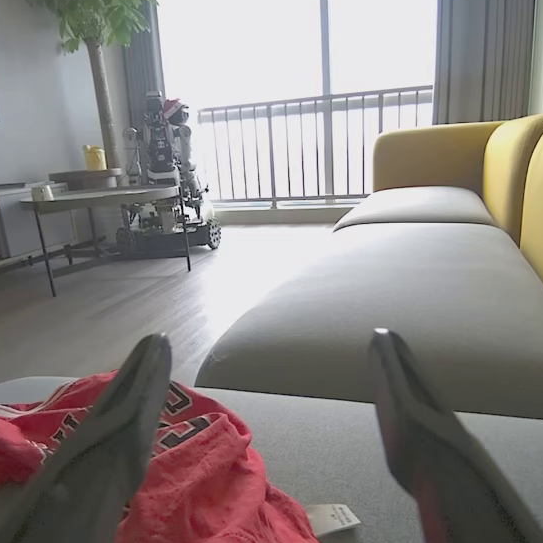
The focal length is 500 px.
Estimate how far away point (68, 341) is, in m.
1.739
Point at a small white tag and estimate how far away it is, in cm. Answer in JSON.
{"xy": [334, 518], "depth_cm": 32.8}
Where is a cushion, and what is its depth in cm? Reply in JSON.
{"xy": [387, 208], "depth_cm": 186.0}
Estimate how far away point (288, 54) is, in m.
3.522
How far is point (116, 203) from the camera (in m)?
2.386
